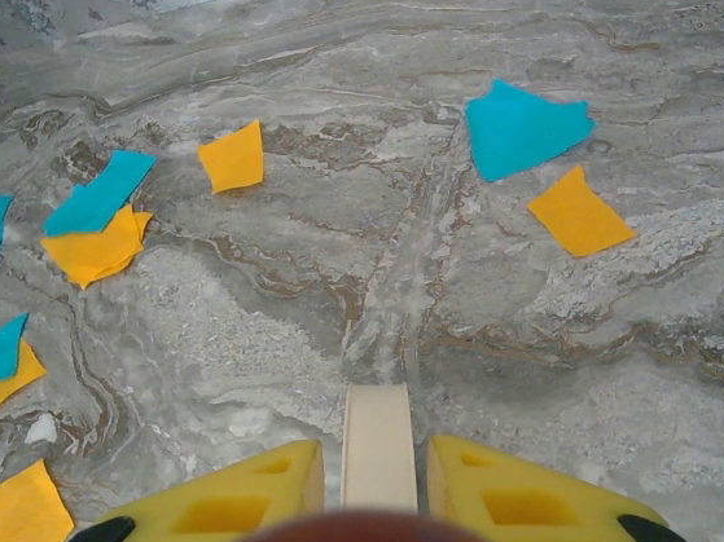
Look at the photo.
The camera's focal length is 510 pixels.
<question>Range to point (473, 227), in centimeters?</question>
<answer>approx. 29.9 centimeters</answer>
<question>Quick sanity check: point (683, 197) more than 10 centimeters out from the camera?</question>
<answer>yep</answer>
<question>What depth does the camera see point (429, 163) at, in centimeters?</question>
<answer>approx. 33.0 centimeters</answer>
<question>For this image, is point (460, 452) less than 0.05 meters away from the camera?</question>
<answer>nope</answer>
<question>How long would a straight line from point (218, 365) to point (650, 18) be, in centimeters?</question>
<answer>approx. 37.1 centimeters</answer>
